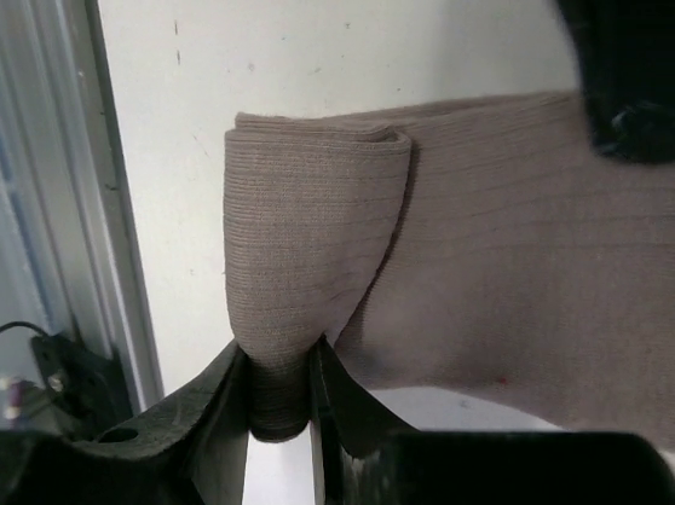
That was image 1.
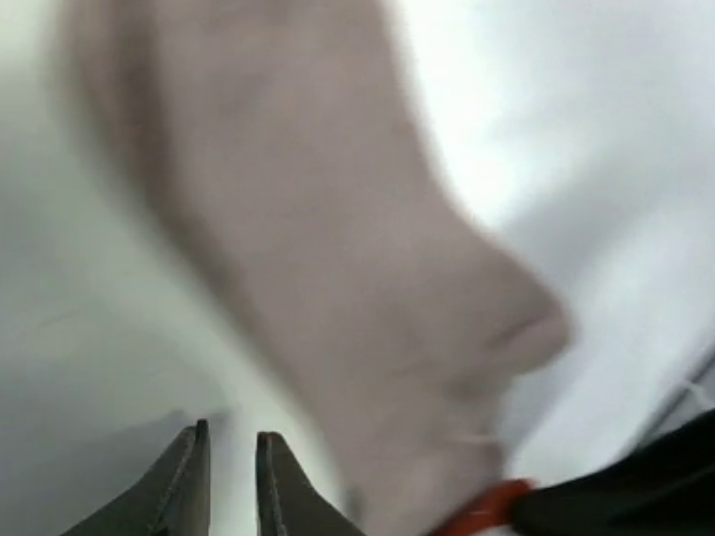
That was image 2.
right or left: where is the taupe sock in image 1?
right
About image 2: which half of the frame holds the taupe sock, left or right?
left
